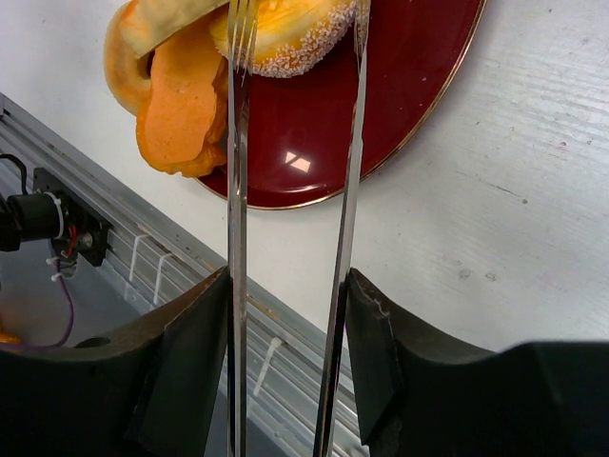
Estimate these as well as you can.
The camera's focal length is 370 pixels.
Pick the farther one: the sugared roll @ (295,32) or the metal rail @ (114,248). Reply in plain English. Checking the sugared roll @ (295,32) against the metal rail @ (114,248), the farther from the camera turns out to be the metal rail.
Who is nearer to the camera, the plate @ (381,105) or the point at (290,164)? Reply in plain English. For the plate @ (381,105) versus the point at (290,164), closer to the camera is the plate @ (381,105).
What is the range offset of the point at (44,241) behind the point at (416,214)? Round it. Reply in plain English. Seen from the camera, the point at (44,241) lies further off than the point at (416,214) by about 35 cm.
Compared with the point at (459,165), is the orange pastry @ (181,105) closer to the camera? No.
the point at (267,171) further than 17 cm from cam Yes.
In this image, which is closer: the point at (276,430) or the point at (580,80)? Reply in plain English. Of the point at (276,430) and the point at (580,80), the lower depth value goes to the point at (580,80).
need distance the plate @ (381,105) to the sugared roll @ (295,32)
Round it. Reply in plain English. Straight-line distance, the plate @ (381,105) to the sugared roll @ (295,32): 7 cm.
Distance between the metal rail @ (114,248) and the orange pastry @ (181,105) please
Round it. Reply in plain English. The vector from the metal rail @ (114,248) to the orange pastry @ (181,105) has a length of 27 cm.
